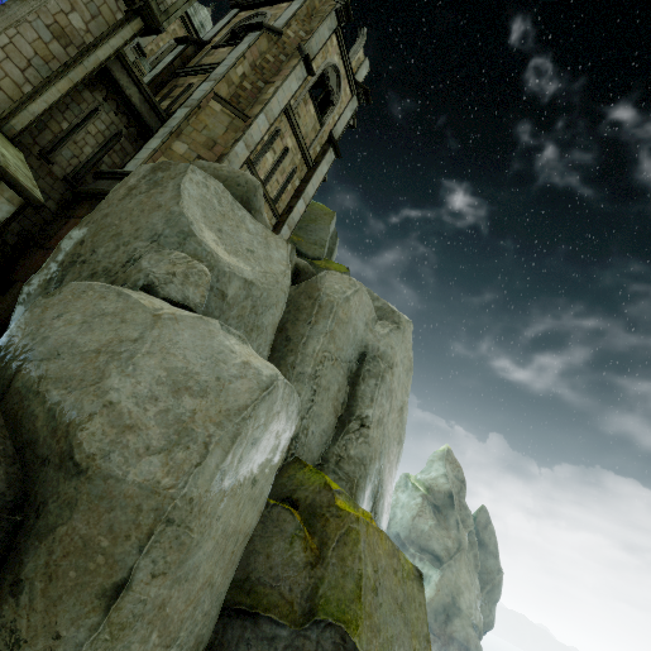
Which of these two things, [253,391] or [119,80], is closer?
[253,391]

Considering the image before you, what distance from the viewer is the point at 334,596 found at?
758 centimetres

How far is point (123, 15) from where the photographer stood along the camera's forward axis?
483 inches

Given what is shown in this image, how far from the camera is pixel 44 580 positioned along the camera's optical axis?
15.0ft

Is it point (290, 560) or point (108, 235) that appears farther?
point (108, 235)

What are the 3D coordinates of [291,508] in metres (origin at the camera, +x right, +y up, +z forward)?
(-0.70, -3.76, 8.57)

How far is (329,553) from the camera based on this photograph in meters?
8.16

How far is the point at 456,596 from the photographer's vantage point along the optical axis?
158 ft

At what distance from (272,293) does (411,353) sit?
31.9 ft

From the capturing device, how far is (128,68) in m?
12.7

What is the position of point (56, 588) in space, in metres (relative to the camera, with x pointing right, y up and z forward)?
(-2.87, -2.79, 4.54)

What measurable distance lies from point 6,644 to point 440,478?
6047cm

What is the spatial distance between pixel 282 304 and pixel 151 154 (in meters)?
6.76

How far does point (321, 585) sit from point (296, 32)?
66.9ft

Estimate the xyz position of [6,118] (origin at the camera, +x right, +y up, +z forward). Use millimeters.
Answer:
(-7919, 5175, 10033)

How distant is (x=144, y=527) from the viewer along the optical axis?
4723mm

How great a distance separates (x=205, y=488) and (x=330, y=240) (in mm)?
20598

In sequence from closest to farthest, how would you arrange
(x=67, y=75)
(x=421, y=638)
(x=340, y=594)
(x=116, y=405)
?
1. (x=116, y=405)
2. (x=340, y=594)
3. (x=421, y=638)
4. (x=67, y=75)

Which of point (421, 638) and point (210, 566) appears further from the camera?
point (421, 638)

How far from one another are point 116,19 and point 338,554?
15.9m

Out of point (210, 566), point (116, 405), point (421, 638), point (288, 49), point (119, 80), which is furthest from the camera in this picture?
point (288, 49)

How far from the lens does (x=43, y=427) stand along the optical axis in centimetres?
526

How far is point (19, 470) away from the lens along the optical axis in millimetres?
5180
